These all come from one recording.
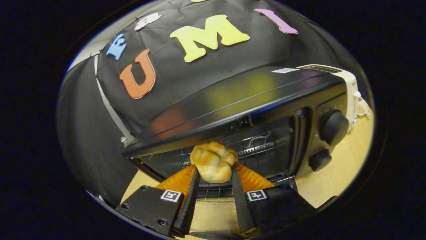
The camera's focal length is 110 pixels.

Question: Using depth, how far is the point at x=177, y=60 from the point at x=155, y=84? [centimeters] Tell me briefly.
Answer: They're about 19.8 centimeters apart.

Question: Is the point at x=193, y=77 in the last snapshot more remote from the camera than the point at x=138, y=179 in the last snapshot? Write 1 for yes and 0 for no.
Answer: 1

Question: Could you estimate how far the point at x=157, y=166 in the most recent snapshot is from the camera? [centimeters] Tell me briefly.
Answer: Estimated at 17.9 centimeters.

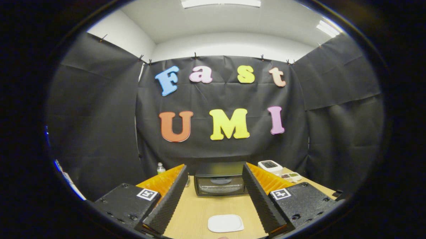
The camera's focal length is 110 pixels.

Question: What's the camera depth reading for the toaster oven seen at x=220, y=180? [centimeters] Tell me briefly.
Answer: The toaster oven seen at x=220, y=180 sits about 53.7 centimeters away.

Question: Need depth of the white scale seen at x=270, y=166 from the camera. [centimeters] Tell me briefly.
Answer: I'd estimate 64.4 centimeters.

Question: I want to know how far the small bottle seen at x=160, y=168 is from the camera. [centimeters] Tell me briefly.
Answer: About 63.0 centimeters.

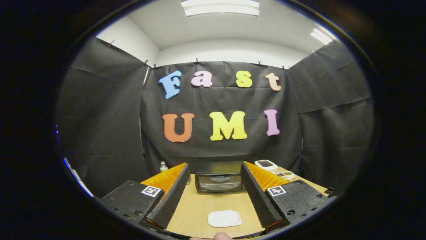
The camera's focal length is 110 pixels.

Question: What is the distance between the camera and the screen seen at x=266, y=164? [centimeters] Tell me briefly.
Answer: The depth is 67.1 centimeters.

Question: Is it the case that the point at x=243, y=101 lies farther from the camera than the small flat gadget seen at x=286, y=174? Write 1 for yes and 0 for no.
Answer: 1

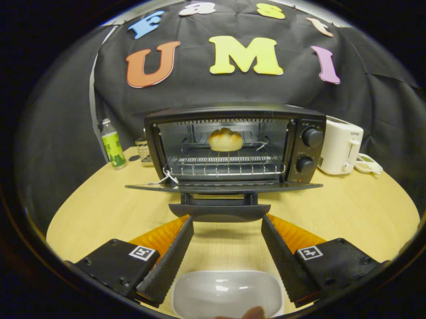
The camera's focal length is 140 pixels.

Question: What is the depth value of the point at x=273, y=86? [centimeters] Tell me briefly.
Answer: That's 55.6 centimeters.

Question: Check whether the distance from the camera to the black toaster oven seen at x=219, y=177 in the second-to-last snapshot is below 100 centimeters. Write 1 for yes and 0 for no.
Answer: 1

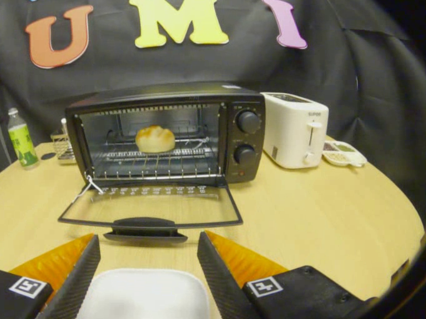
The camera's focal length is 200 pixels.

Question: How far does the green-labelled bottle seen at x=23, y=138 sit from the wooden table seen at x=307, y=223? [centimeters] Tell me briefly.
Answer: Estimated: 68.6 centimeters.

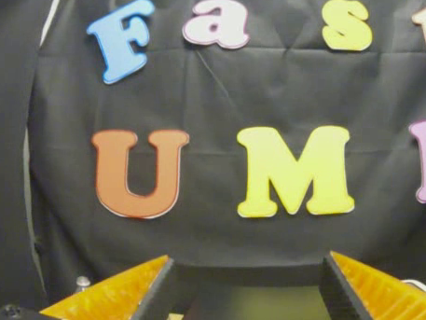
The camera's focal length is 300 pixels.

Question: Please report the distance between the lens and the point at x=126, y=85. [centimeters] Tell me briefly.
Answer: Maybe 96.0 centimeters.

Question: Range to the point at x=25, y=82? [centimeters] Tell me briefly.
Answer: Close to 88.1 centimeters.

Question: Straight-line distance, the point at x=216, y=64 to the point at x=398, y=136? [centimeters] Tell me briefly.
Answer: 65.8 centimeters or so.

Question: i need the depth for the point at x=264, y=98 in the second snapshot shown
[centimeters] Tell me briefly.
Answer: 105.9 centimeters or so.

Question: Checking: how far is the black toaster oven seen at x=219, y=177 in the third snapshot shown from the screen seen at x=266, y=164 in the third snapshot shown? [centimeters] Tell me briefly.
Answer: approx 37.9 centimeters

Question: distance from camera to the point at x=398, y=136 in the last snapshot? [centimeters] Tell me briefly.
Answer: I'd say 83.2 centimeters.

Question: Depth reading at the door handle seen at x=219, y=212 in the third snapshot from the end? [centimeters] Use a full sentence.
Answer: The camera is 14.1 centimeters from the door handle seen at x=219, y=212 in the third snapshot from the end.

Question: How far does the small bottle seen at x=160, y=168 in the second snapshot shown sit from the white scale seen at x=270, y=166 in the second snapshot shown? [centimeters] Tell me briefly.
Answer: My estimate is 74.0 centimeters.

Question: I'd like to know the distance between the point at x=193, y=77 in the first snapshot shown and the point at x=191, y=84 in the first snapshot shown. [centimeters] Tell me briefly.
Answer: My estimate is 3.6 centimeters.

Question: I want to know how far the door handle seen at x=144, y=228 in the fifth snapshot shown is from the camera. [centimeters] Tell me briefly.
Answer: 22.9 centimeters, roughly.

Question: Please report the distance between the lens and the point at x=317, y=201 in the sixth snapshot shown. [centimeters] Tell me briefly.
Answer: 84.3 centimeters from the camera.

